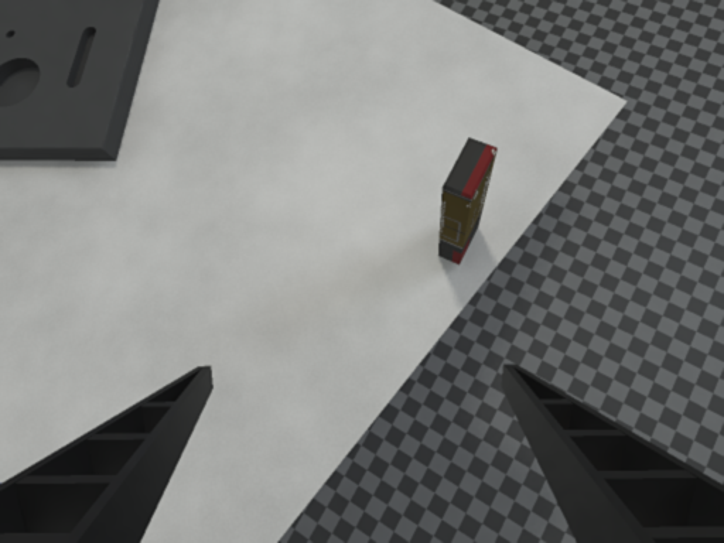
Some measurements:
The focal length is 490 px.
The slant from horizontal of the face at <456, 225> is 90 deg.
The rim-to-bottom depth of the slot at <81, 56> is 0.5cm.
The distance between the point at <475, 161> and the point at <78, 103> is 20.8cm.
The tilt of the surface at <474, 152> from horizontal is 0 deg.
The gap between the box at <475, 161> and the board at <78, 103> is 16.8cm.
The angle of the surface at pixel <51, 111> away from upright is 90 deg.
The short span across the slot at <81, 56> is 0.8cm.
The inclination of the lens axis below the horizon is 70 deg.
